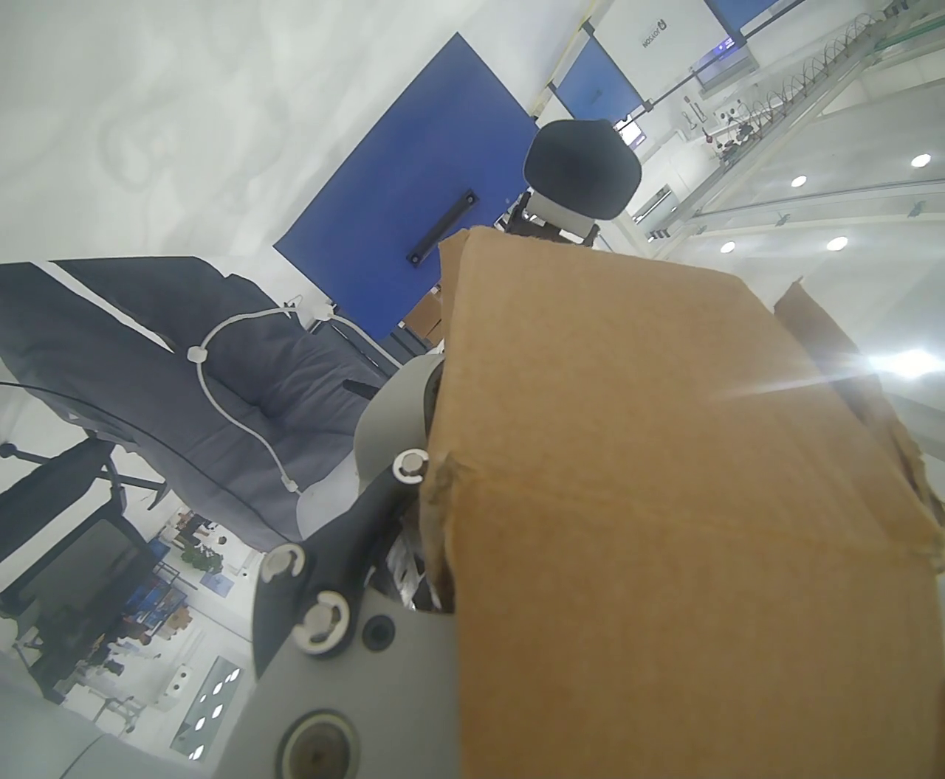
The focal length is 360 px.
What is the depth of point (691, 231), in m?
5.583
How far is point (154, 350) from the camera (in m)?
0.550
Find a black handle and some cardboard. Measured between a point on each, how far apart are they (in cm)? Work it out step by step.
Black handle: pixel (470, 198), depth ~ 51.2 cm
Cardboard: pixel (622, 575), depth ~ 5.9 cm
Difference in the image plane ~ 31.0 cm
Depth difference = 51.2 - 5.9 = 45.3 cm
Distance = sqrt(difference in the image plane**2 + depth difference**2) = sqrt(31.0**2 + 45.3**2) = 54.9 cm
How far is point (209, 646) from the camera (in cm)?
452.6
